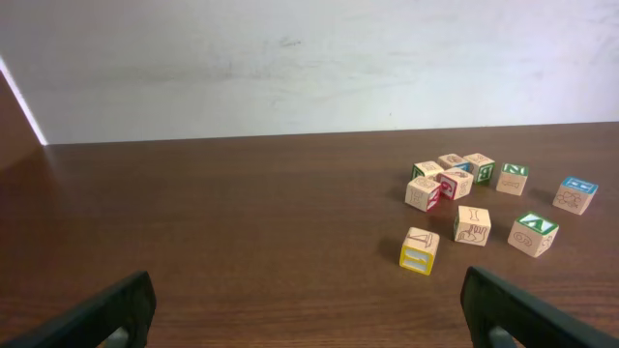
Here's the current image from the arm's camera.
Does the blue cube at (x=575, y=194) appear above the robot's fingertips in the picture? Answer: Yes.
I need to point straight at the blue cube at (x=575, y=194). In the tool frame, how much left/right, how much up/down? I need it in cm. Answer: In the gripper frame, pointing the fingers straight at the blue cube at (x=575, y=194) calls for a shift of 32.3 centimetres right and 11.5 centimetres down.
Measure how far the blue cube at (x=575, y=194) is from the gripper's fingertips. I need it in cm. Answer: About 42.9 centimetres.
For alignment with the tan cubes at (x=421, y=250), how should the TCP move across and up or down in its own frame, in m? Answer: The in-plane displacement from the gripper axis to the tan cubes at (x=421, y=250) amounts to 0.108 metres right and 0.127 metres down.
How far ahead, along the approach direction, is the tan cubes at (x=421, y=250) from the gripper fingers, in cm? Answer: Approximately 16.9 centimetres.
